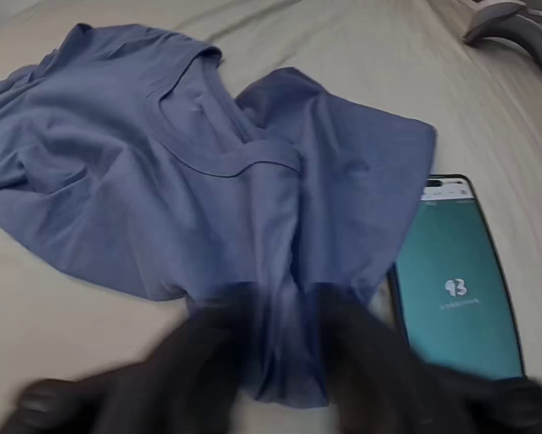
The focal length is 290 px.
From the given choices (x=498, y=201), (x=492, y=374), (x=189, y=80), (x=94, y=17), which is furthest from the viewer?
(x=94, y=17)

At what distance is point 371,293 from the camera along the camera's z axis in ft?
0.491

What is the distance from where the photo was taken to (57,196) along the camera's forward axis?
0.185 m

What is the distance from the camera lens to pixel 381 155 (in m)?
0.193

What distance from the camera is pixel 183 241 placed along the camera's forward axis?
15.8 cm

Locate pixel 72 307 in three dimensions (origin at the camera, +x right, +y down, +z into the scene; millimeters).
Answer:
(-128, 64, 158)

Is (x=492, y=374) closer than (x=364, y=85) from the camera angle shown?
Yes

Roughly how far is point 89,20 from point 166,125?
56.5 centimetres

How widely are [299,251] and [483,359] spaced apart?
12.1cm

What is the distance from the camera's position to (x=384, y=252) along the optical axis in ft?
0.523

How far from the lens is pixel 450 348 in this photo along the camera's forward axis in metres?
0.126

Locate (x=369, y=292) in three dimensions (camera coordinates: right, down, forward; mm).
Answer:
(53, 42, 150)

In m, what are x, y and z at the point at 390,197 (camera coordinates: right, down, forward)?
(0.077, -0.011, 0.177)

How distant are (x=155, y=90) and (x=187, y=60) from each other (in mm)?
60

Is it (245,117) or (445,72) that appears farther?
(445,72)

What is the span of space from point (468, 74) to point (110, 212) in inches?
15.28

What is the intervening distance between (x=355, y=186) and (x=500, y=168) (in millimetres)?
137

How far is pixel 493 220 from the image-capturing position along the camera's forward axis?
16.7 centimetres

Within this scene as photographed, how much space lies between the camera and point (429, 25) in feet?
1.115

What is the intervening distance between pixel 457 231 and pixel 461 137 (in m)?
0.105

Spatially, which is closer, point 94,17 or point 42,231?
point 42,231

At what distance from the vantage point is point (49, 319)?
6.06 inches

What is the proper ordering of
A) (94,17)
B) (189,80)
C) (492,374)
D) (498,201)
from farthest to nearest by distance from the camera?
1. (94,17)
2. (189,80)
3. (498,201)
4. (492,374)
